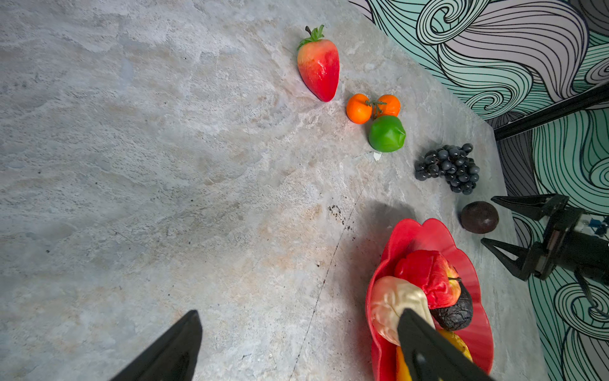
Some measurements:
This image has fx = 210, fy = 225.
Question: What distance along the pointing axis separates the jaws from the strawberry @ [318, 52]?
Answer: About 26.8 centimetres, forward only.

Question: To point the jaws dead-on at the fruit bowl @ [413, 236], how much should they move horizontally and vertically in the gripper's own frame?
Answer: Move 16.6 centimetres to the right and 9.7 centimetres down.

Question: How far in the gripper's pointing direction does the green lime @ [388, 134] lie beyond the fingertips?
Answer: Looks like 27.1 centimetres.

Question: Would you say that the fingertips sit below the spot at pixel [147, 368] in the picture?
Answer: No.

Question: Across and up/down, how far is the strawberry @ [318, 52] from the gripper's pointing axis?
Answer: To center the strawberry @ [318, 52] on the tool axis, the gripper moves 2.8 centimetres to the right and 12.0 centimetres up.

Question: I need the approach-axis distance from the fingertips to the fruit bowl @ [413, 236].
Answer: 18.6 centimetres along the approach axis.

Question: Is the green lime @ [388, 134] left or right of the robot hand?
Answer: Pretty sure it's right.

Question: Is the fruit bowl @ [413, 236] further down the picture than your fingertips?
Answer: No.

